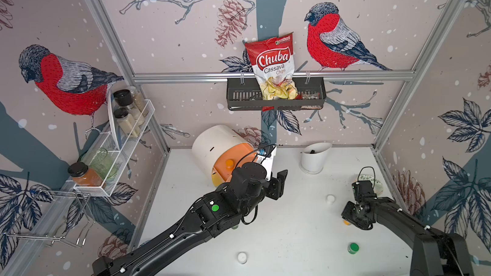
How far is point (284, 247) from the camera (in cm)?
87.6
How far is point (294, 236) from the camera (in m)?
0.91
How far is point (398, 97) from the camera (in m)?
1.04
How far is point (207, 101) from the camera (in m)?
1.07
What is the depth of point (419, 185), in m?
0.95
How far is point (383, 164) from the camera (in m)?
1.21
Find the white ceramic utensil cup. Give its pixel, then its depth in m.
(313, 156), 1.054 m
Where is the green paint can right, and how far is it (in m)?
(353, 248), 0.842 m
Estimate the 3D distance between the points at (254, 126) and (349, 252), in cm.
73.6
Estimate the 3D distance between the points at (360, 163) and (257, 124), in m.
0.58
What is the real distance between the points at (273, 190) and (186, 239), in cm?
24.3
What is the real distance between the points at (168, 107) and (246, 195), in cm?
81.7
